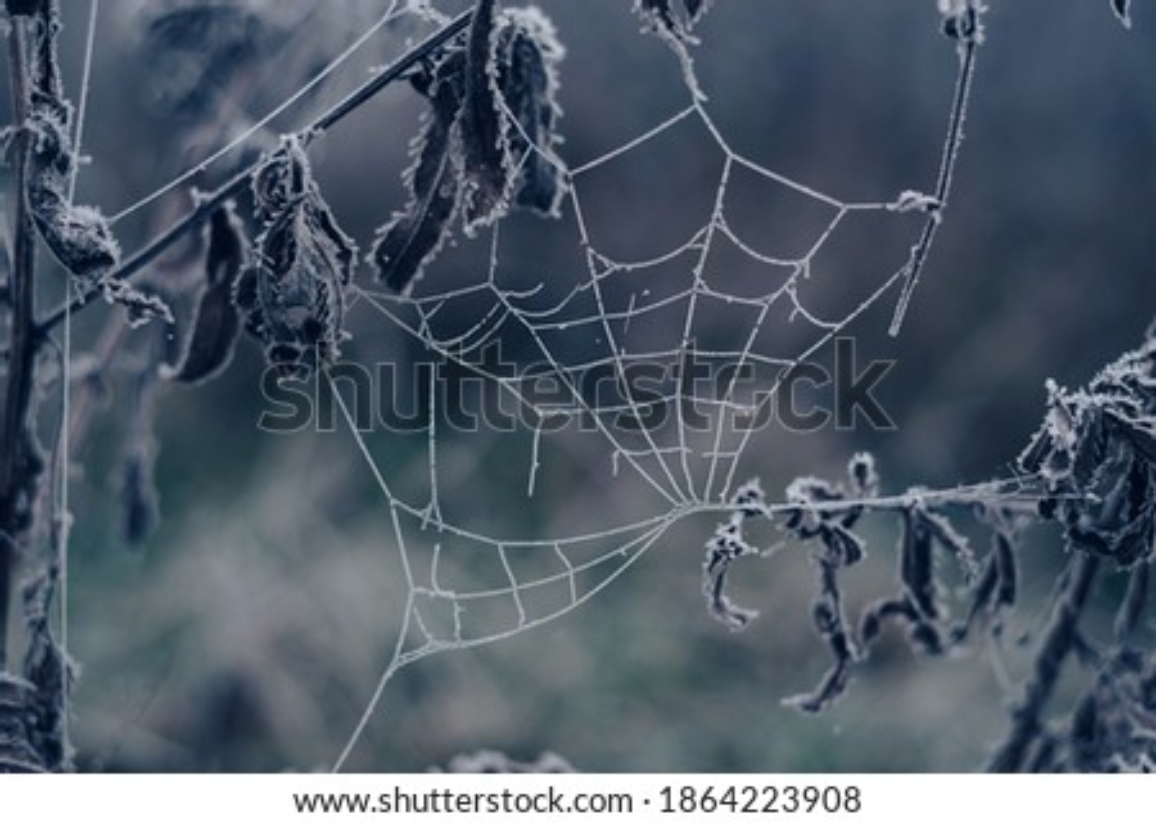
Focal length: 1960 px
The distance between the lens and the plant stem @ (938,181) is 356 mm.
Seen from the camera, pixel (345,451) lies at a depth of 367 mm.
By my estimate, pixel (602,281) is 363 mm from the camera.
The depth of pixel (322,83) is 358 mm.
